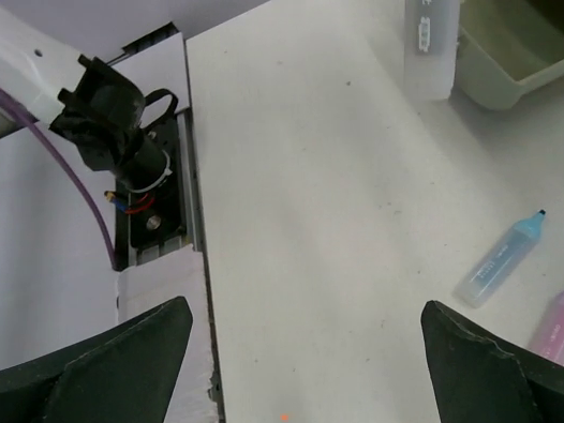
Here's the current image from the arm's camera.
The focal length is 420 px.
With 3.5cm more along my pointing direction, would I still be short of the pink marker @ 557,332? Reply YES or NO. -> YES
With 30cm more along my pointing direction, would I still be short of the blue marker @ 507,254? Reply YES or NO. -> NO
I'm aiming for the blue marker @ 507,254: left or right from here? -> right
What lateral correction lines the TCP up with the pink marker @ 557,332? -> right by 18cm
